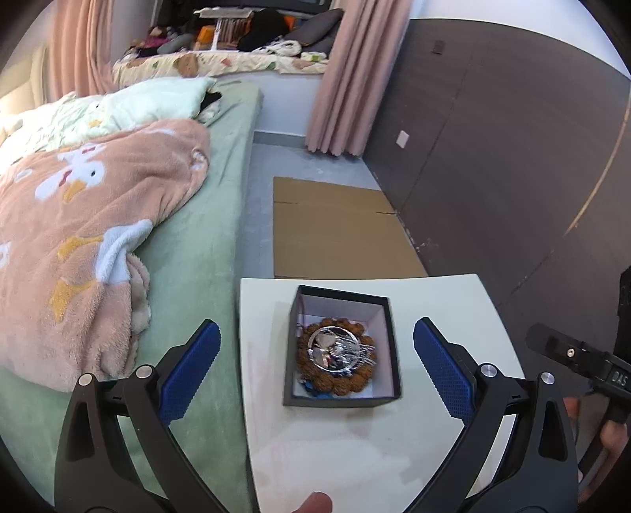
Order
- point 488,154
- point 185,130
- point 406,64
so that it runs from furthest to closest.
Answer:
point 406,64 > point 488,154 > point 185,130

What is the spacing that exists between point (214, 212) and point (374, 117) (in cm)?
149.0

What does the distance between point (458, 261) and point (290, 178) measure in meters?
0.99

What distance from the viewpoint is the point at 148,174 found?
13.04 inches

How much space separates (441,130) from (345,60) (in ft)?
2.37

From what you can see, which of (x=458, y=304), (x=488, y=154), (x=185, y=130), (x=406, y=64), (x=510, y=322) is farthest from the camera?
(x=406, y=64)

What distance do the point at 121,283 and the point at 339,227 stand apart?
101.0 cm

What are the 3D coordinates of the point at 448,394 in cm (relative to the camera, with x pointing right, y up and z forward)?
(4.9, -5.2, 6.9)

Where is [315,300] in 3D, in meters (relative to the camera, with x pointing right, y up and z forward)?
(0.000, -0.052, 0.264)

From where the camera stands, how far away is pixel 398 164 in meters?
1.31

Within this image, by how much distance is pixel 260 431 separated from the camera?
187mm

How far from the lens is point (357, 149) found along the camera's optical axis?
63.99 inches

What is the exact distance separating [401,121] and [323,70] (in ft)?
1.97

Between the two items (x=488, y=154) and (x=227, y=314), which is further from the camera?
(x=488, y=154)

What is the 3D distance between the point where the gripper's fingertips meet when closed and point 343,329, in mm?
134

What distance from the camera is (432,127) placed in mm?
995

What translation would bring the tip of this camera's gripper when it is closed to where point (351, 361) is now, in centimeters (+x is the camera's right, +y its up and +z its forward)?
(3.7, -7.7, 10.3)

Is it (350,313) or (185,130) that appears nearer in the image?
(350,313)

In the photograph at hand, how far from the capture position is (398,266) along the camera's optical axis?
1058 millimetres

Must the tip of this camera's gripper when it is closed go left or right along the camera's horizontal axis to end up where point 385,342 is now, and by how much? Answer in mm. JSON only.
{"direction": "right", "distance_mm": 76}

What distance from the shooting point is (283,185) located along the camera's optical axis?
1.28 meters

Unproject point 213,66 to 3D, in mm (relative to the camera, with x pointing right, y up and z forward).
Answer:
(-644, 1181, 1089)

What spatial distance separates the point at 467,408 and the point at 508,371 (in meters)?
0.39

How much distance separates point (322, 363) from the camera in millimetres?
226

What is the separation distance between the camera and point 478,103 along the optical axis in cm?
68.7

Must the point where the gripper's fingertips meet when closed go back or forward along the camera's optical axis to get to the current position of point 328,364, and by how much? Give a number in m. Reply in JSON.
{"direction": "forward", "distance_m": 0.096}
